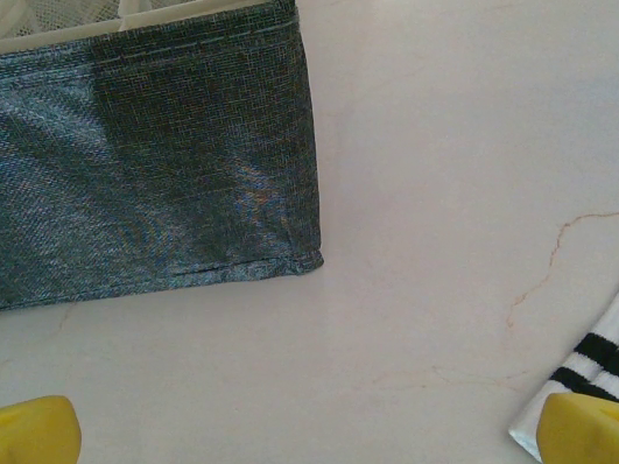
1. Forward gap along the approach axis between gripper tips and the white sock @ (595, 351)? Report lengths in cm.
6.0 centimeters
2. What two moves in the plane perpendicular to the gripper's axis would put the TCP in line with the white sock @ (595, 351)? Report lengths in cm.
Right 10.2 centimeters, then down 3.0 centimeters
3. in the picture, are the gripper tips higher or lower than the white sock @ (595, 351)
Lower
